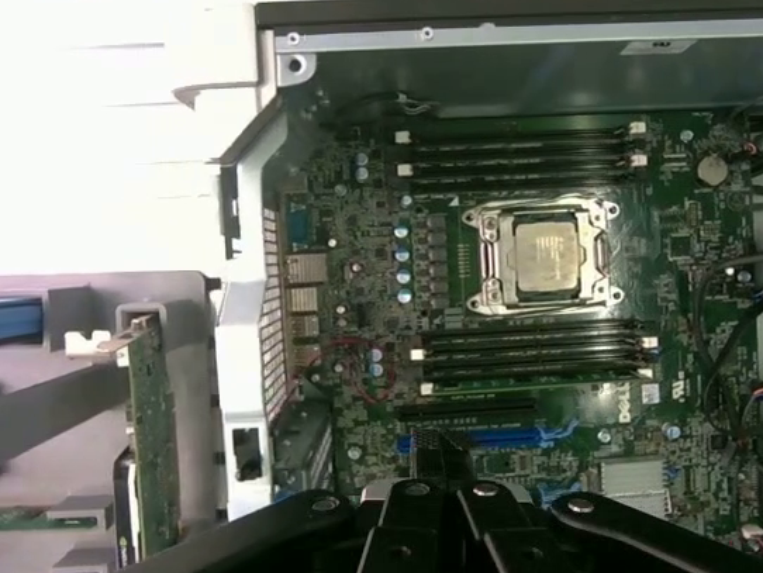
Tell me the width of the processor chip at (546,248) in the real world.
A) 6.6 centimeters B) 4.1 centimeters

B) 4.1 centimeters

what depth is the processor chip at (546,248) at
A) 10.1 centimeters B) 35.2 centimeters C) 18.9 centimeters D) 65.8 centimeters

B) 35.2 centimeters

